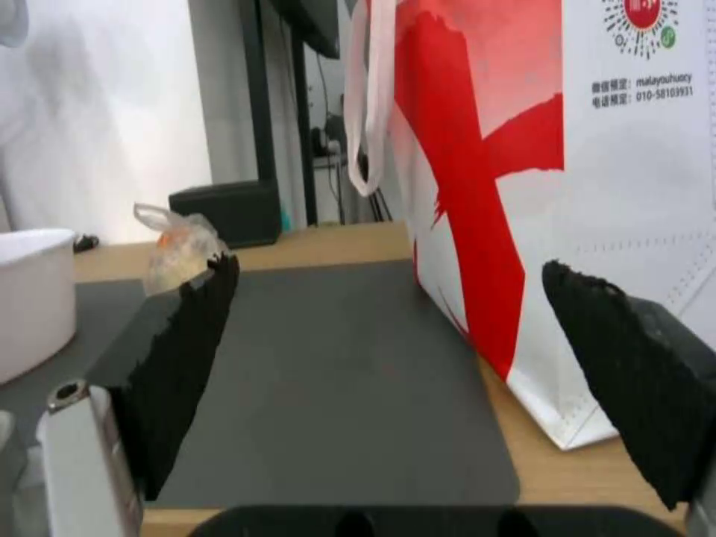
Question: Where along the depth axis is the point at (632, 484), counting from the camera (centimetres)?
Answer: ~19.7 centimetres

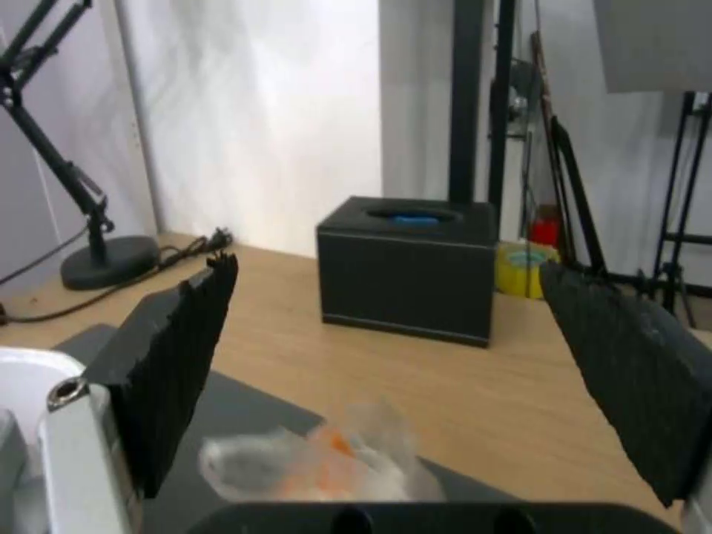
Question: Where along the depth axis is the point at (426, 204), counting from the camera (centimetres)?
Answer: ~48.7 centimetres

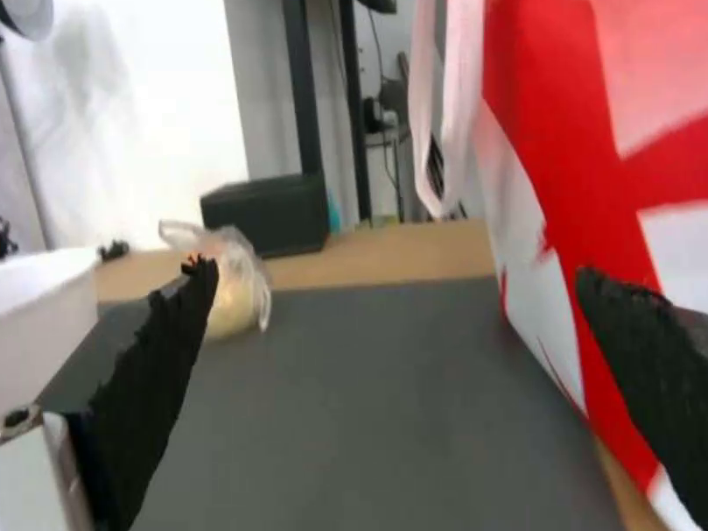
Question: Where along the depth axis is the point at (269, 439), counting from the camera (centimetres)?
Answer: ~31.6 centimetres

